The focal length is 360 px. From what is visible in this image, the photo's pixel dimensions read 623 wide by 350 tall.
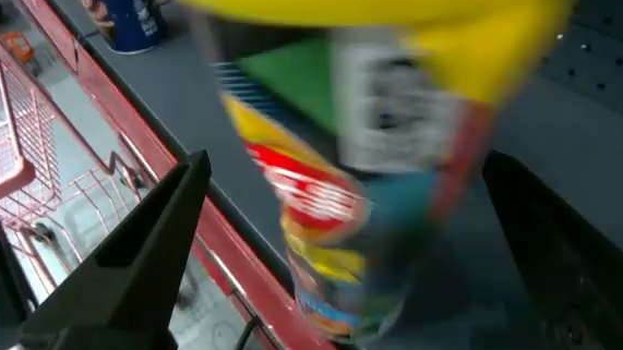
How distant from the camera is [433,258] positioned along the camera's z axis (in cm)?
21.8

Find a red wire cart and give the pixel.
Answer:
(35, 166)

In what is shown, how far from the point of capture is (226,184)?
0.252 m

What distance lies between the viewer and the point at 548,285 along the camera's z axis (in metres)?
0.087

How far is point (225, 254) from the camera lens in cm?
22.7

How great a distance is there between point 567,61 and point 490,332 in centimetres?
23.3

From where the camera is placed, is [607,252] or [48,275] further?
[48,275]

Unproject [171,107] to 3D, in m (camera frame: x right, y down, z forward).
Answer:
(-0.118, -0.057, 0.307)

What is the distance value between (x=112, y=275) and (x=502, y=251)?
8.42 inches

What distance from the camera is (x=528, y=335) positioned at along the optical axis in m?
0.191

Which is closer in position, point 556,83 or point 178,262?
point 178,262

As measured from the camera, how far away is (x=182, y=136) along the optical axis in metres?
0.284

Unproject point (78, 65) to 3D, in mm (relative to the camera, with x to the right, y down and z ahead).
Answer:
(-257, -120, 400)

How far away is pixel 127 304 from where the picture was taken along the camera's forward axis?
2.81 inches

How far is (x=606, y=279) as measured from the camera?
71 mm

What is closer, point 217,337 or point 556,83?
point 556,83

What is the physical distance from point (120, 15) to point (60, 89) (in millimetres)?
1825

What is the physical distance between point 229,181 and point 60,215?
1361mm
